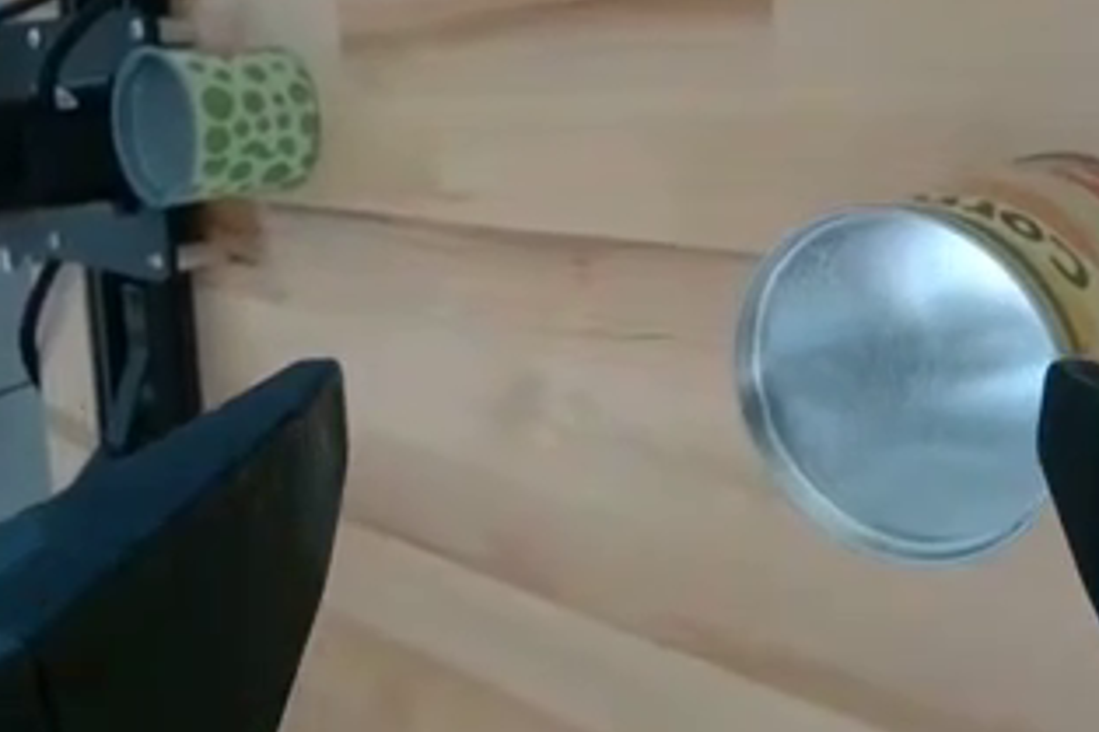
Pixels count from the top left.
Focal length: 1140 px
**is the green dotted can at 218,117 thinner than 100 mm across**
Yes.

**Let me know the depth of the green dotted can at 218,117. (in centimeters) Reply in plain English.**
The z-distance from the camera to the green dotted can at 218,117 is 44.0 cm.

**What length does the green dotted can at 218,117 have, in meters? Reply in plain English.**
The physical length of the green dotted can at 218,117 comes to roughly 0.083 m.

